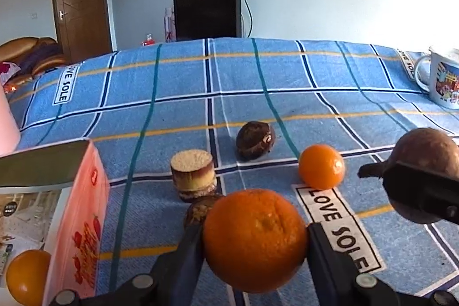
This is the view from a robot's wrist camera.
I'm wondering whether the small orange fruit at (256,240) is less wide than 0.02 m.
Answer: no
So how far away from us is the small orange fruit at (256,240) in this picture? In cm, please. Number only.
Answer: 9.8
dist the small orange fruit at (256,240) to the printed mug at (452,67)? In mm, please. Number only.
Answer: 450
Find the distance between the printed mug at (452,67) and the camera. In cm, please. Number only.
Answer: 34.1
